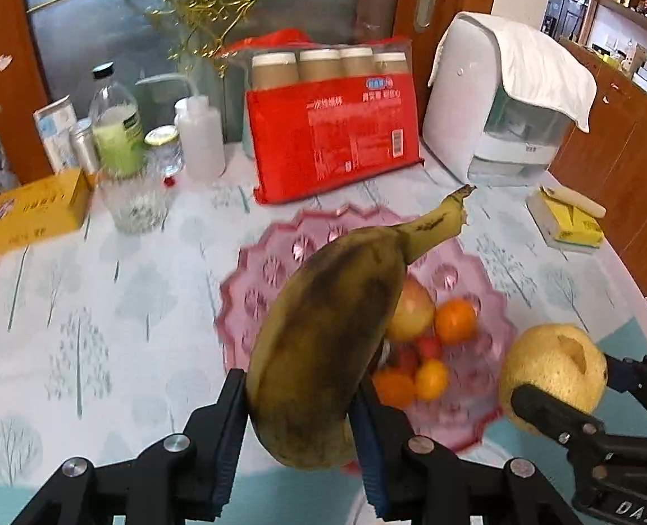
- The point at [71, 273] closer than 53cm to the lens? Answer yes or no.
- yes
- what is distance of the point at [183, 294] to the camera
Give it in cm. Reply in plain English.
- The distance between the lens and the point at [183, 294] is 35.9cm.
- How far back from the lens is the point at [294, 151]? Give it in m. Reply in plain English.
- From the lens, the point at [294, 151] is about 0.419m away.
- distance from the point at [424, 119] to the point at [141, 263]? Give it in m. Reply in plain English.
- The 3D distance between the point at [424, 119] and the point at [141, 263] comes to 0.537m.
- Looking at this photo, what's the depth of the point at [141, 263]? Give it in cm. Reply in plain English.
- The distance between the lens and the point at [141, 263] is 37.9cm.
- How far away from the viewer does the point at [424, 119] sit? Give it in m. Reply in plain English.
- From the viewpoint of this photo, the point at [424, 119] is 0.591m away.
